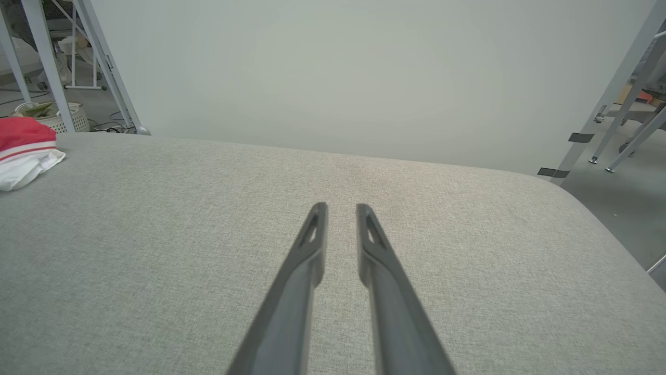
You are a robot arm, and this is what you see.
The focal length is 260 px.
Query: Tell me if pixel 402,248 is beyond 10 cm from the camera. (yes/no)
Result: yes
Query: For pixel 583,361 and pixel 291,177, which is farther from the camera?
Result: pixel 291,177
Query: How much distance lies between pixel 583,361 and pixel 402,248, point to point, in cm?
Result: about 17.2 cm
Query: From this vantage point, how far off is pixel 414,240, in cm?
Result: about 29.1 cm
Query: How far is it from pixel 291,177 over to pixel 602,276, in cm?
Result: about 39.5 cm
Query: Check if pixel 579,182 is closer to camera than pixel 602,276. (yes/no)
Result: no
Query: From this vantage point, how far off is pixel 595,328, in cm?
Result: about 21.8 cm
